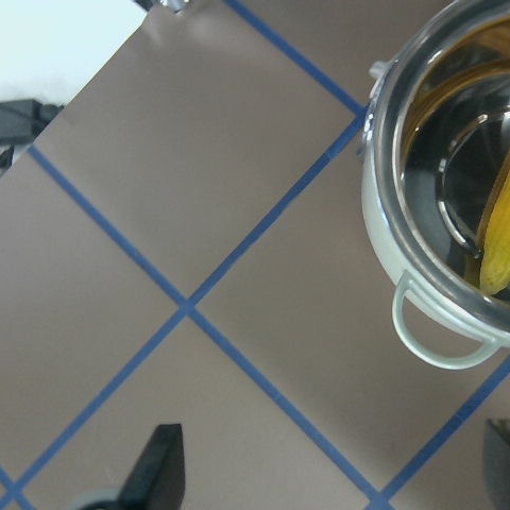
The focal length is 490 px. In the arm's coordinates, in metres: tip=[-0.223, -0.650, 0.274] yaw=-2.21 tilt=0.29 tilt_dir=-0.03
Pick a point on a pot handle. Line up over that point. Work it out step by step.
Pot handle: pixel (461, 363)
Where the gripper would land: (358, 363)
Error right in the image ≈ 0.068 m
Error up in the image ≈ 0.009 m
Image right, in the arm's axes = (cos(yaw), sin(yaw)) = (cos(-2.21), sin(-2.21)) = (-0.597, -0.803)
Image up, in the arm's axes = (-sin(yaw), cos(yaw)) = (0.803, -0.597)
Move = error right × image right + error up × image up = 0.068 × (-0.597, -0.803) + 0.009 × (0.803, -0.597) = (-0.033, -0.060) m
New position = tip + move = (-0.223, -0.650) + (-0.033, -0.060) = (-0.256, -0.710) m
Distance to move = √((-0.033)² + (-0.060)²) = 0.068 m
Lined up already (within 0.02 m)? 0.068 ≥ 0.02, so no
